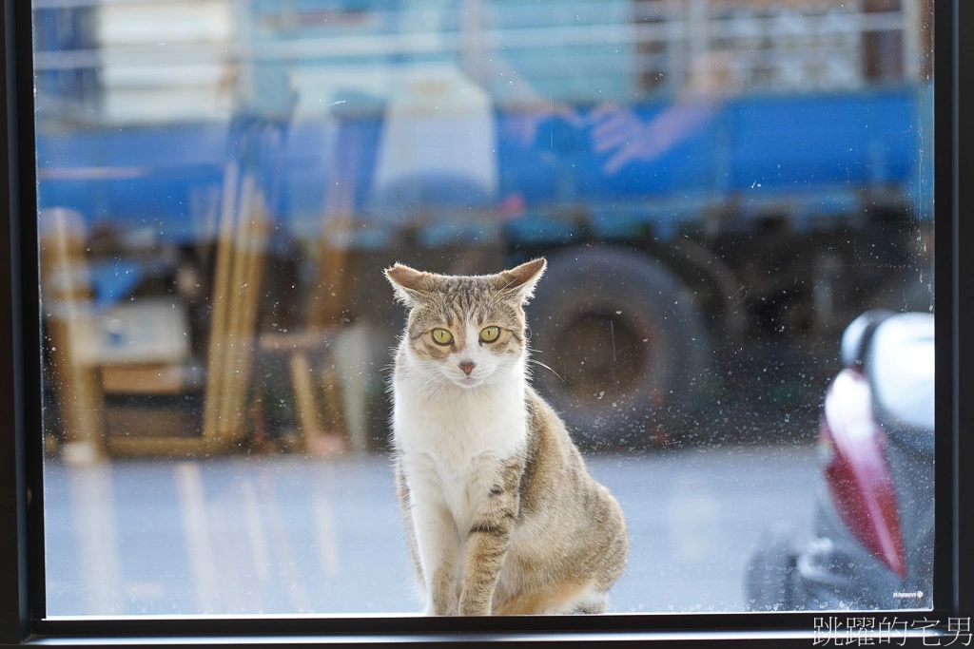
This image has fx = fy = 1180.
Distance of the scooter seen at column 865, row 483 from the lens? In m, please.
2.8 metres

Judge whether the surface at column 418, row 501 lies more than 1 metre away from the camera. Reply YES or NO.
YES

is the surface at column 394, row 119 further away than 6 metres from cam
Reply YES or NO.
NO

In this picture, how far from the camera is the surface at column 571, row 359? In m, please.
2.8 metres

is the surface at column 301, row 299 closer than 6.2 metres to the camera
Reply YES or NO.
YES

